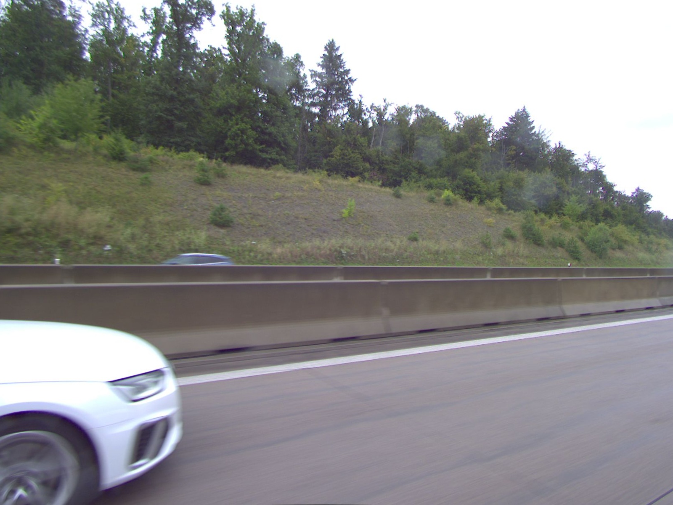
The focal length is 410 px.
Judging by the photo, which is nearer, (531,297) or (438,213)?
(531,297)

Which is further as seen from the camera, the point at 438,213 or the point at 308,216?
the point at 438,213

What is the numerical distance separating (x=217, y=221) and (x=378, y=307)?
26.6 m

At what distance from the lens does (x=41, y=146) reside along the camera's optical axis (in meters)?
32.4

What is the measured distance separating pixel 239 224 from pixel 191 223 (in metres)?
3.93

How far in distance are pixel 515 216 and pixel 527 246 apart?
12042 mm

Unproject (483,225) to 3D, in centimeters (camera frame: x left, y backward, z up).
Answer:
(-1938, -5519, 338)

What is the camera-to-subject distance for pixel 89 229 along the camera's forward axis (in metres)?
25.6

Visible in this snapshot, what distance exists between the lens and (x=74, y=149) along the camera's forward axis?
33830 mm

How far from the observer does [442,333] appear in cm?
817

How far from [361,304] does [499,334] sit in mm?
2837

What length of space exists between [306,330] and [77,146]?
35304 mm

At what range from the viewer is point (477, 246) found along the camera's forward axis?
4820cm

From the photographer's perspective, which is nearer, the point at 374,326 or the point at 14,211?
the point at 374,326

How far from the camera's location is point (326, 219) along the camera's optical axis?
39907 millimetres

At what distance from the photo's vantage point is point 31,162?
1193 inches

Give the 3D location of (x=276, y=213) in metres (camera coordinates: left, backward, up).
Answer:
(5.47, -37.53, 3.44)

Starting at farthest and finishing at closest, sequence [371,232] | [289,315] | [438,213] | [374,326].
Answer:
[438,213] > [371,232] > [374,326] > [289,315]

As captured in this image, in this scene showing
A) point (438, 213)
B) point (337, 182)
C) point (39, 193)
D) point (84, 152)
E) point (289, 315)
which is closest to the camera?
point (289, 315)

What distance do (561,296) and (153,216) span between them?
26875 mm

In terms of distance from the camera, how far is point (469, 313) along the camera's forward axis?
9213 millimetres

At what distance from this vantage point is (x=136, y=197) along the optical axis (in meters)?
31.5

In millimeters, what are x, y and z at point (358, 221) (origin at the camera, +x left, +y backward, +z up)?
(-2204, -42068, 3003)
